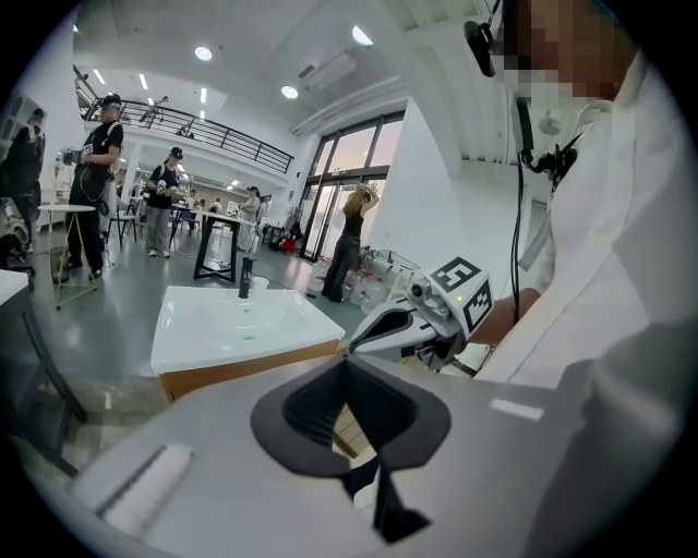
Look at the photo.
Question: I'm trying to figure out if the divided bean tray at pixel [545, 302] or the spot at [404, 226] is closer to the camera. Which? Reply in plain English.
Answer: No divided bean tray in view, so I can't say.

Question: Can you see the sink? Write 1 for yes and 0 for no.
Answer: 1

